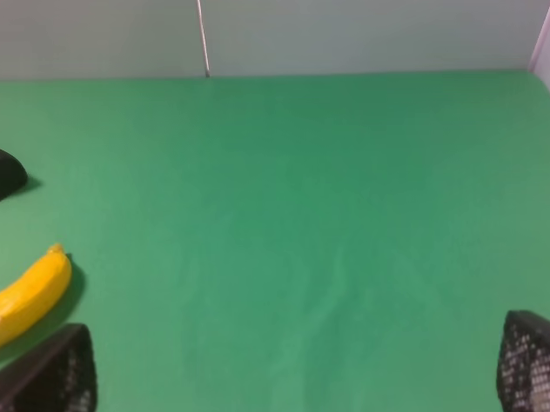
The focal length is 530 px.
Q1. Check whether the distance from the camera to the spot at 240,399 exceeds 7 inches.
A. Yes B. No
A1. A

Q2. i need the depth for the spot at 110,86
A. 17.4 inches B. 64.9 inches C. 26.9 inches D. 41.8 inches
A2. C

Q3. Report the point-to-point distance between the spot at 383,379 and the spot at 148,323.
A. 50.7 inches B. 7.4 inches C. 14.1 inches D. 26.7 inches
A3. B

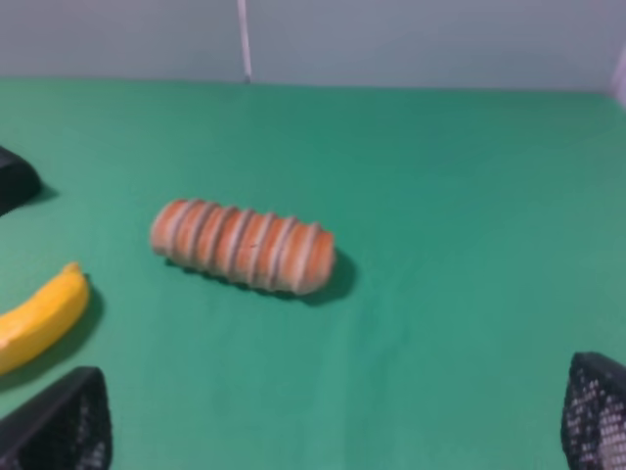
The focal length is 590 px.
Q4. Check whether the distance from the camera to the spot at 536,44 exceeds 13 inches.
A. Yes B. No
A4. A

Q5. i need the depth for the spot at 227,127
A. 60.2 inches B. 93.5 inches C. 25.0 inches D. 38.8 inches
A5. C

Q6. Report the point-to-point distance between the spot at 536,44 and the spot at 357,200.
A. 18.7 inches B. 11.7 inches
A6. B

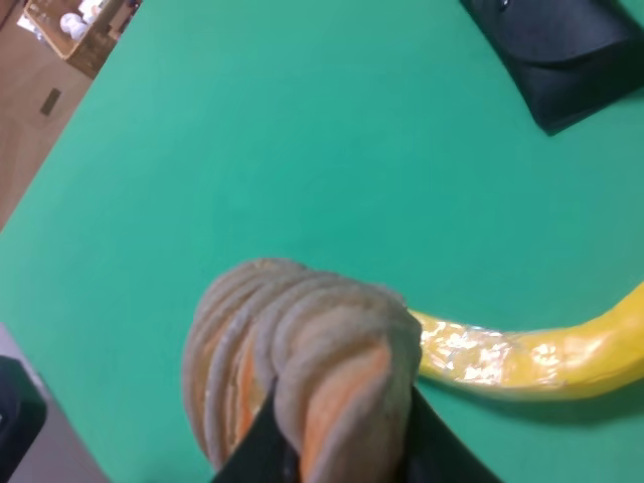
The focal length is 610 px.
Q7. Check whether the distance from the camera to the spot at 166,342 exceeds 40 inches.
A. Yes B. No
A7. B

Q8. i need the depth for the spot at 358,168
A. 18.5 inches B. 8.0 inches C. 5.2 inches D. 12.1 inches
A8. A

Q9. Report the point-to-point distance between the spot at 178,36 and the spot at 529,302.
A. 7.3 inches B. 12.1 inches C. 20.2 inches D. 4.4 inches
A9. C

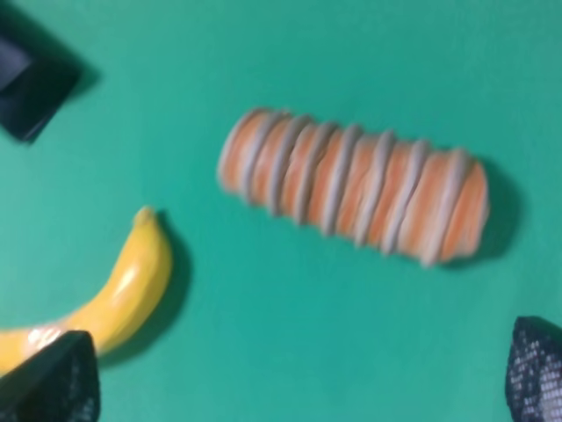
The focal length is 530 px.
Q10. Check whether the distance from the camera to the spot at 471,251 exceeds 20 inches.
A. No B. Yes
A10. A

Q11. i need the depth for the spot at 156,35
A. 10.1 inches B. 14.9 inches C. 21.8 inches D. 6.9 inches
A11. B

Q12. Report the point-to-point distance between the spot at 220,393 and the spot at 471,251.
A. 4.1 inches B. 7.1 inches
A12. B

